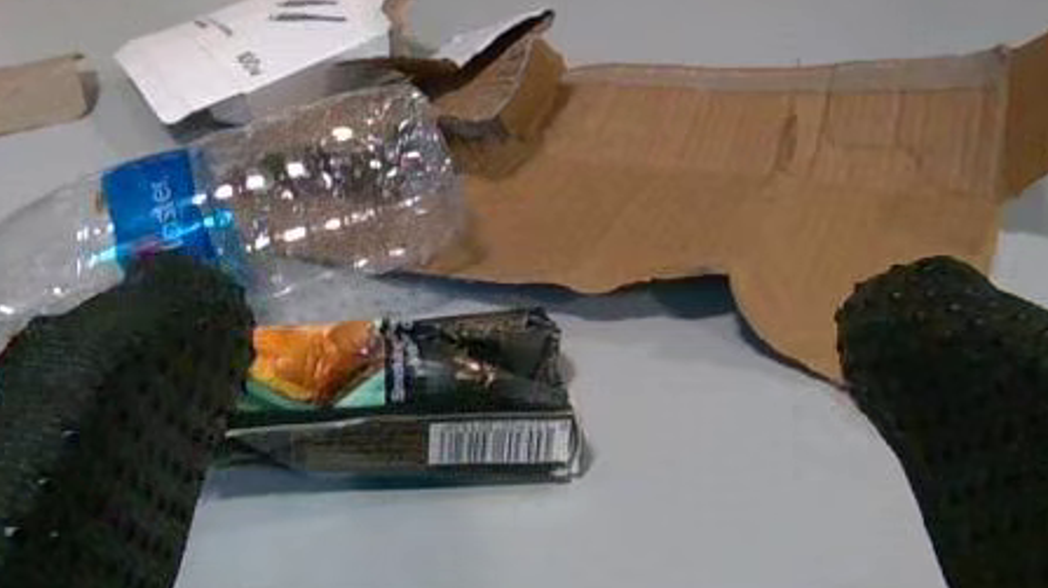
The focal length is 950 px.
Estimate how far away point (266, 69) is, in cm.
36.2
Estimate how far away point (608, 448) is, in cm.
21.2
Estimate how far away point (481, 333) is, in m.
0.216
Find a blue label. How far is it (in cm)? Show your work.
Location: (155, 207)
Opposite edges: (113, 223), (205, 202)
Size in pixels = √((205 - 113)² + (223 - 202)²) = 94 px
Real size ≈ 2.3 cm
Distance = focal length × real size / size in pixels = 950 × 2.3 / 94 = 23.2 cm
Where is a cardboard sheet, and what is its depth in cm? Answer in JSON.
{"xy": [791, 183], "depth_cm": 29.4}
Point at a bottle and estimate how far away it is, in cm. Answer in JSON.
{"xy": [301, 200], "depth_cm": 24.7}
